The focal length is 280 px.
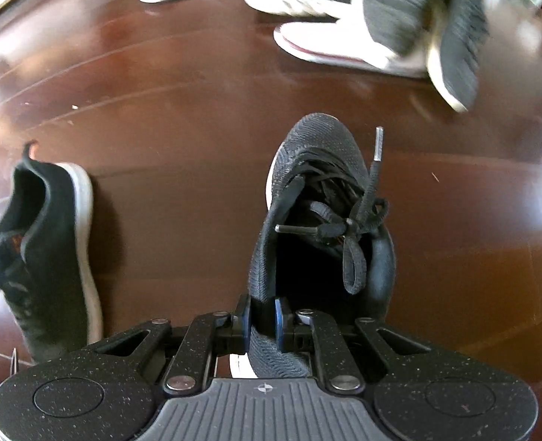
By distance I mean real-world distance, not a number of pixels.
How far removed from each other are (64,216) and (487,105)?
614mm

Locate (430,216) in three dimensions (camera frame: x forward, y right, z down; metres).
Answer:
(0.276, 0.178, -0.006)

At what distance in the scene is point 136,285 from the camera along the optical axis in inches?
10.01

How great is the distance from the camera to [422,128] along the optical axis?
1.001ft

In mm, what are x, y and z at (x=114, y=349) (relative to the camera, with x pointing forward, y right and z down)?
(75, -52, 42)

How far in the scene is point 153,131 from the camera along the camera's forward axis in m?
0.299

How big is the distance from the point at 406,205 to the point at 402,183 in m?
0.026

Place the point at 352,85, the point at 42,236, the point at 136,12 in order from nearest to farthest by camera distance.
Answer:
the point at 42,236
the point at 352,85
the point at 136,12

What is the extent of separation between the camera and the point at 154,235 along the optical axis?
0.267 metres

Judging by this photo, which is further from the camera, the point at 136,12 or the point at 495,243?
the point at 136,12

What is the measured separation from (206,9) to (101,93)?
0.747 feet

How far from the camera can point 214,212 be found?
0.273m

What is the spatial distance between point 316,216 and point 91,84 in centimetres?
40.8

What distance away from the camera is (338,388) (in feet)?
0.191

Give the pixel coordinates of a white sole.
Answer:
(270, 186)

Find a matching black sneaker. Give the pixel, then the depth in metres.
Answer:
(50, 254), 0.211 metres

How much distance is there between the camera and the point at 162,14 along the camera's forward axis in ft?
1.222

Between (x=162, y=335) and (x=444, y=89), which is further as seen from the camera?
(x=444, y=89)

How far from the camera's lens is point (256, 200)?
276mm
